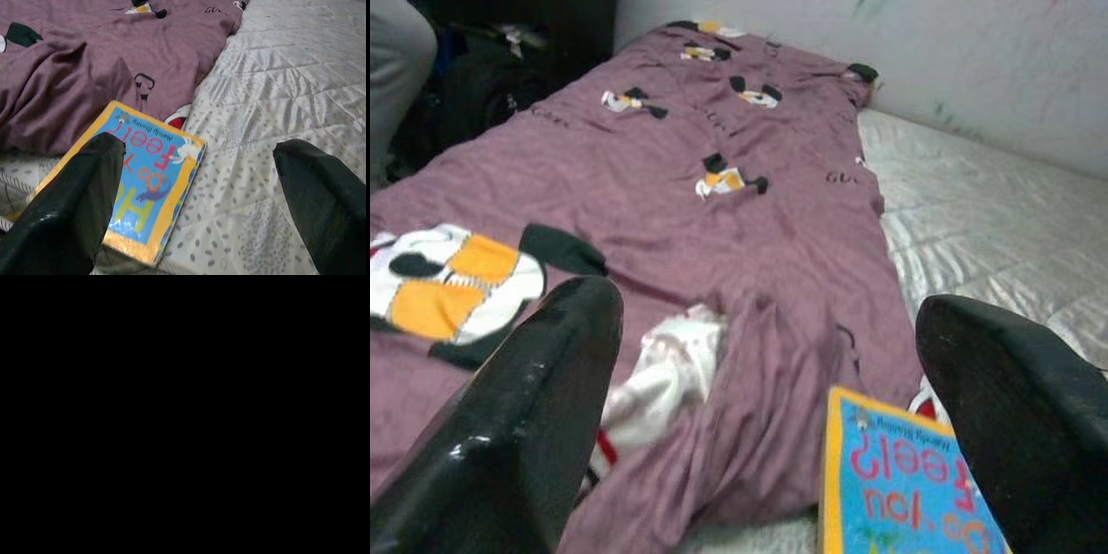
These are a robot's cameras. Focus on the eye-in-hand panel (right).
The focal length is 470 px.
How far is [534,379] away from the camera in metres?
0.062

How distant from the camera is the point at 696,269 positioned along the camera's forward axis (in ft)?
1.688

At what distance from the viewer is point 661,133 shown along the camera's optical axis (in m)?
0.813

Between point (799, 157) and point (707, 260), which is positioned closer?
point (707, 260)

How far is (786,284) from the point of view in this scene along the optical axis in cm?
53.5

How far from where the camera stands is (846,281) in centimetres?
55.4

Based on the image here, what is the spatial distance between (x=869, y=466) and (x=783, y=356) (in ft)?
0.391

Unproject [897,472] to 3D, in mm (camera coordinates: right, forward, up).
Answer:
(123, 369, -156)

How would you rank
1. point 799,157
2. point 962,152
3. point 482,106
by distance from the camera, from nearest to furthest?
point 799,157 → point 482,106 → point 962,152

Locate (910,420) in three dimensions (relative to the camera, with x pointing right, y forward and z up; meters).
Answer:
(0.149, 0.412, -0.129)

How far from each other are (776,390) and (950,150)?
1146 mm

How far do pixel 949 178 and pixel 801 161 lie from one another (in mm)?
416

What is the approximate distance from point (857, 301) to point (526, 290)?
1.134ft

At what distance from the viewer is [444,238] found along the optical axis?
1.551 ft

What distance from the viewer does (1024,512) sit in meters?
0.068

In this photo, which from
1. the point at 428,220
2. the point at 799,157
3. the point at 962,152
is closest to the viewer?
the point at 428,220

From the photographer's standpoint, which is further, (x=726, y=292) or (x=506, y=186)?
(x=506, y=186)

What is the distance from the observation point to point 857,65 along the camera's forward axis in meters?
1.311

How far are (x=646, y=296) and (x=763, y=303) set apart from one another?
0.501 feet

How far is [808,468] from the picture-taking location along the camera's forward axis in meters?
0.341

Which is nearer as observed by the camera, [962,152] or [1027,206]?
[1027,206]

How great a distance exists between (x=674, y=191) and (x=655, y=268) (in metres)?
0.195

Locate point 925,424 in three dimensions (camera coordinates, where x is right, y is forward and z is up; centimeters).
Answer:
(16.3, 41.5, -13.3)
